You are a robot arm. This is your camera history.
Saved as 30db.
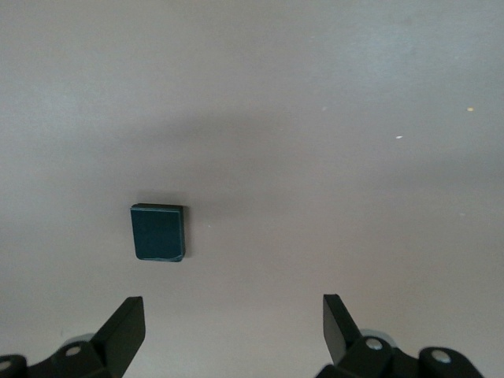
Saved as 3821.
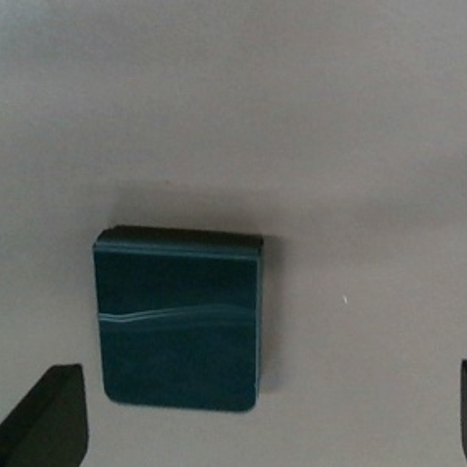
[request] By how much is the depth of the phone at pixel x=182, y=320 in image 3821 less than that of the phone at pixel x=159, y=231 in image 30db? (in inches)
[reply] 6.1 in.
